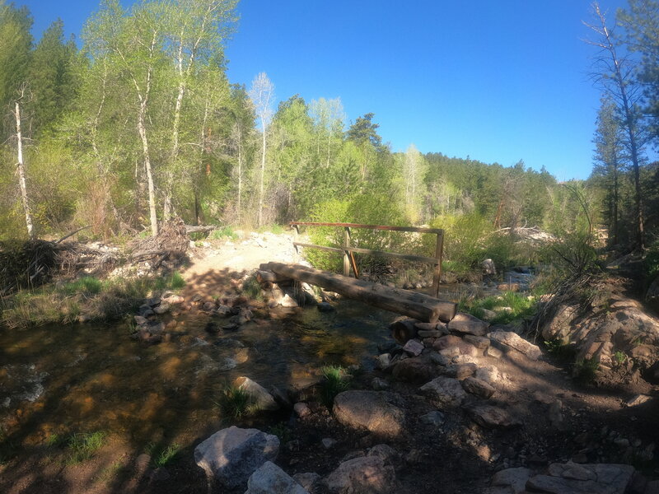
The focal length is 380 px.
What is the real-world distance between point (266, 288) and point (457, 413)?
756cm

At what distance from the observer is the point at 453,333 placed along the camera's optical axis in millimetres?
5395

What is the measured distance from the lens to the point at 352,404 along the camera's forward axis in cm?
374

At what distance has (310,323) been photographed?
27.6 feet

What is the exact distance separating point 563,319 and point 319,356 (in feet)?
11.9

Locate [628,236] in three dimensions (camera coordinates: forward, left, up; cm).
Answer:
(1203, -949, 33)

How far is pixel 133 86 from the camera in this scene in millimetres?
13859

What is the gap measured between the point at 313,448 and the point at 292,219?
1077 inches

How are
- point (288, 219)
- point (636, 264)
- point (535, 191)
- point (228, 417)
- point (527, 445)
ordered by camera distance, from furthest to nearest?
point (535, 191) → point (288, 219) → point (636, 264) → point (228, 417) → point (527, 445)

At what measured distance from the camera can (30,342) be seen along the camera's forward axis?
6676mm

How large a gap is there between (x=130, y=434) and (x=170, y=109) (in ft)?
49.1

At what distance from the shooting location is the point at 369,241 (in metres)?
11.5

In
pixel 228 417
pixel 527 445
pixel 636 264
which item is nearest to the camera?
pixel 527 445

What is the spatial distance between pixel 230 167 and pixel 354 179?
9977 millimetres

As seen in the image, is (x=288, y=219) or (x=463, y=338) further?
(x=288, y=219)

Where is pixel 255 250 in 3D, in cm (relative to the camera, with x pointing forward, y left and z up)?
(1368, 266, -13)

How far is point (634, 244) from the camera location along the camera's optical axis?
29.8ft

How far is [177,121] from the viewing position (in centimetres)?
1512

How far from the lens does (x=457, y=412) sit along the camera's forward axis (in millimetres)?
3605

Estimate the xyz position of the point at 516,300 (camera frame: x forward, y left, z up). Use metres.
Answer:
(7.13, -3.51, -1.02)

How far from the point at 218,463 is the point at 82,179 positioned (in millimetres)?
15615

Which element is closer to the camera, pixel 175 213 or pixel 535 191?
pixel 175 213
